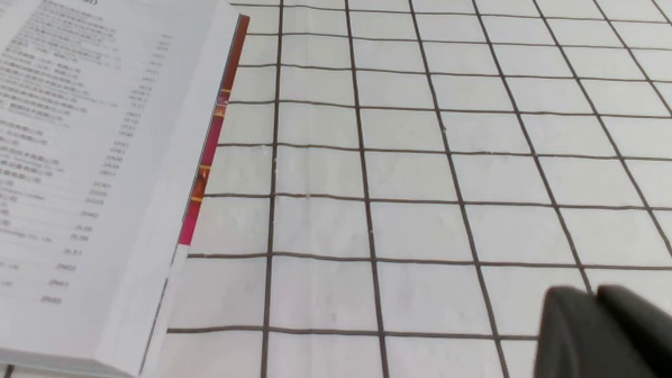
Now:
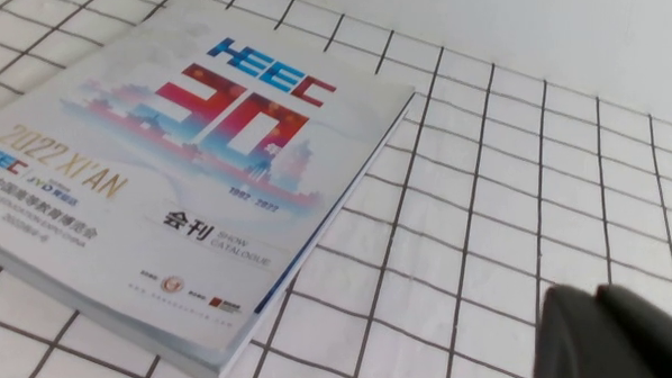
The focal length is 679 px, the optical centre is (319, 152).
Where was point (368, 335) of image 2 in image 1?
[270, 274]
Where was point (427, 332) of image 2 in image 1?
[340, 248]
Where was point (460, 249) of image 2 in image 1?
[355, 149]
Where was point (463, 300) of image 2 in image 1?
[373, 201]
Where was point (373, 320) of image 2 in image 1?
[273, 254]
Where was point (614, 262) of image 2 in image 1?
[523, 114]
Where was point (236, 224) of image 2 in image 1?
[72, 196]
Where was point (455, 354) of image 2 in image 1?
[378, 261]
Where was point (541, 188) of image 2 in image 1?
[426, 64]
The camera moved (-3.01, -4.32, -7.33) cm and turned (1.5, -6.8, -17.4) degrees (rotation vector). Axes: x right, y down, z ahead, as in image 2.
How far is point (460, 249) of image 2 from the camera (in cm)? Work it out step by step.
Match in image 1: (355, 149)
Lens distortion: small
With the camera's turn undone = (355, 149) rotated by (-1.5, 6.8, 17.4) degrees = (432, 190)
Disparity in y = 190 - 249 = -59 px
Pixels from centre = 190 - 152 = 38 px
Depth = (focal length × move down - pixels from centre × move ahead) / disparity = (679 × (-4.32) - 38 × (-7.33)) / (-59) = (-2933.28 - (-278.54)) / (-59) = -2654.74 / (-59) = 45.0 cm
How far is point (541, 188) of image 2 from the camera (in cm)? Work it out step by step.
Match in image 1: (426, 64)
Lens distortion: small
With the camera's turn undone = (426, 64) rotated by (-1.5, 6.8, 17.4) degrees = (529, 129)
Disparity in y = 129 - 188 = -59 px
Pixels from centre = 129 - 152 = -23 px
Depth = (focal length × move down - pixels from centre × move ahead) / disparity = (679 × (-4.32) - (-23) × (-7.33)) / (-59) = (-2933.28 - 168.59) / (-59) = -3101.87 / (-59) = 52.6 cm
